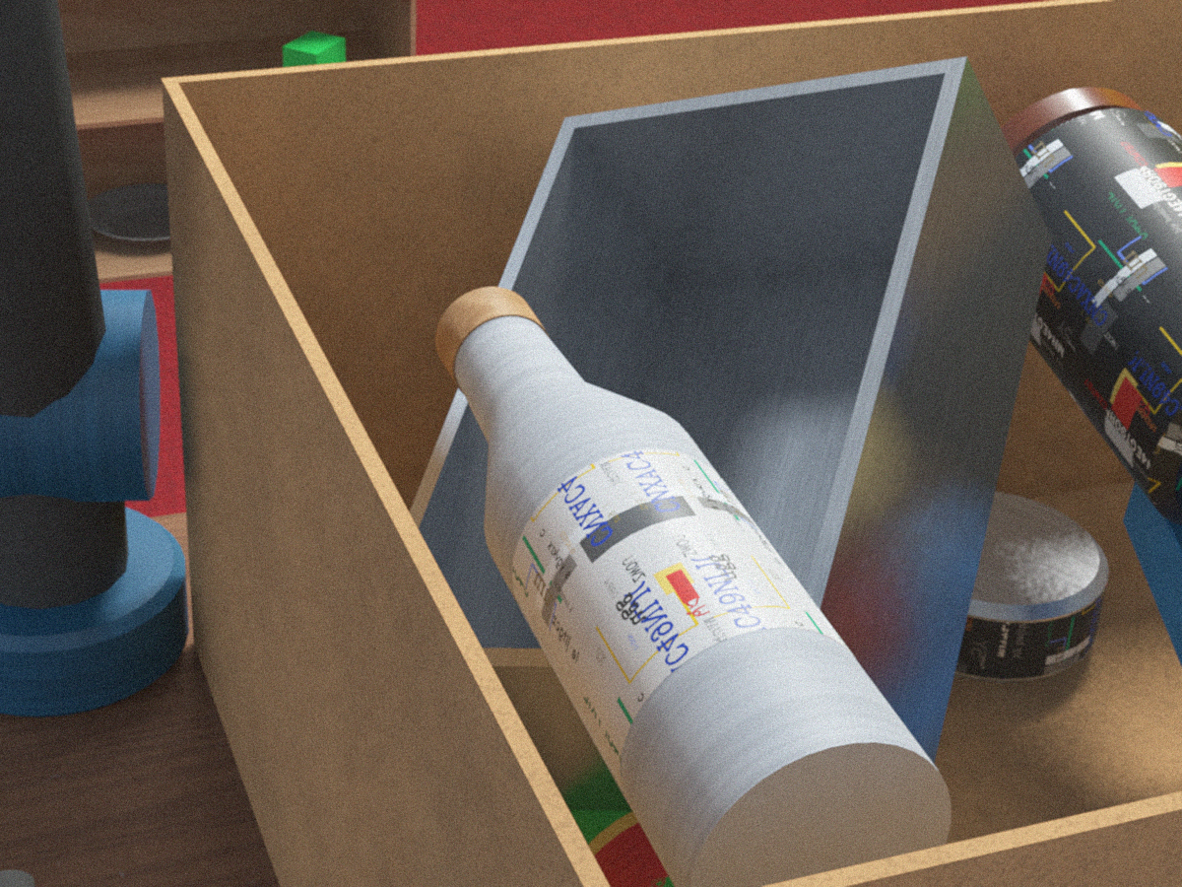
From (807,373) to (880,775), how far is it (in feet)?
0.865

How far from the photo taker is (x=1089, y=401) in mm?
701

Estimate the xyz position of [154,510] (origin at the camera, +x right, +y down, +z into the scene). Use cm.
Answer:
(-40.2, 6.1, 199.7)

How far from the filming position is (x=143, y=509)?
1.998 meters

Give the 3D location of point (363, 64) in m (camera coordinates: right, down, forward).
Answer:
(-0.074, -0.123, 0.704)

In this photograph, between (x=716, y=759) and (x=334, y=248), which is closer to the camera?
(x=716, y=759)

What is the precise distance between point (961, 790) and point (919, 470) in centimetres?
19.6

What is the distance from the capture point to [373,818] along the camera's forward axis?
53.9 cm

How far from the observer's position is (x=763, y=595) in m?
0.481

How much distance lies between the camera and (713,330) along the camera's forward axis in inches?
28.59

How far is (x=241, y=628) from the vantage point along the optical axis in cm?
69.0

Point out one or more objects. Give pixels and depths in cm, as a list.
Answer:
- jar (1112, 272): 69.2 cm

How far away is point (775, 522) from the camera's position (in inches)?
26.02

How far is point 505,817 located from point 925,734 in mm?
192

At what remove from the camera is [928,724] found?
22.98 inches

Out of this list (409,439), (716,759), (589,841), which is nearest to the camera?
(716,759)

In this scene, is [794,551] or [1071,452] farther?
[1071,452]

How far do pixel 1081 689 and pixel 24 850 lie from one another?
1.237ft
